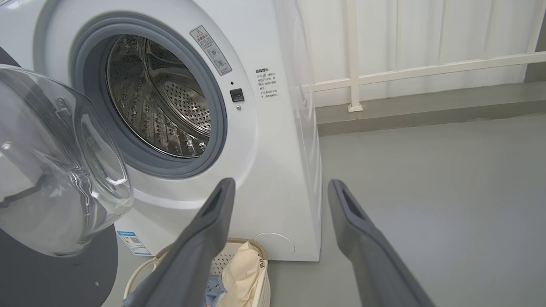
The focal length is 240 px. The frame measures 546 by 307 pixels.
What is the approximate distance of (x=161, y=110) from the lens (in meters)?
0.761

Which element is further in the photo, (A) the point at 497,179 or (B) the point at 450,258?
(A) the point at 497,179

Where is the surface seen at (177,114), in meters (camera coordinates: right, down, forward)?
(-0.324, -0.134, 0.791)

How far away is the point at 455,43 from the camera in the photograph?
0.963 meters

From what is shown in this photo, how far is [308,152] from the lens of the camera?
0.485 m

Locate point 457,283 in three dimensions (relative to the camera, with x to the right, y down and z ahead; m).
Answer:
(0.382, 0.270, 0.474)

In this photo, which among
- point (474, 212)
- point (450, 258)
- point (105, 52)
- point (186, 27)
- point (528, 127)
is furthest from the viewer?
point (528, 127)

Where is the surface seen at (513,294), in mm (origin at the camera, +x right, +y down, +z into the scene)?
(464, 274, 429)

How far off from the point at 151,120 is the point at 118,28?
38.2cm

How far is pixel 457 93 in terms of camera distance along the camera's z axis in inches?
42.77

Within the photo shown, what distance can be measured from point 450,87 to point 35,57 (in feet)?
4.895

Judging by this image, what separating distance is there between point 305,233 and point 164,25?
0.476 meters

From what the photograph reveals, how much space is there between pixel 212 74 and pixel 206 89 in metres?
0.027

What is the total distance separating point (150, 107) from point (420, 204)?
86.1 centimetres

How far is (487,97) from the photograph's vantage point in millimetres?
982

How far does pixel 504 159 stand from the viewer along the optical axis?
0.754 metres

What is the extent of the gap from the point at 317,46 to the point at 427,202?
30.38 inches

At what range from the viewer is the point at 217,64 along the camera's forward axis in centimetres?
37.5

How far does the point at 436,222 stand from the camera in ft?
2.011

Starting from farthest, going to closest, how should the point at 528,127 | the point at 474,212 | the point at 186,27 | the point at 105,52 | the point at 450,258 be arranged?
the point at 528,127 > the point at 474,212 > the point at 450,258 > the point at 105,52 > the point at 186,27

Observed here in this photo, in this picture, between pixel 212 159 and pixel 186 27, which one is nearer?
pixel 186 27

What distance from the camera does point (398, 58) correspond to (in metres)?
1.016
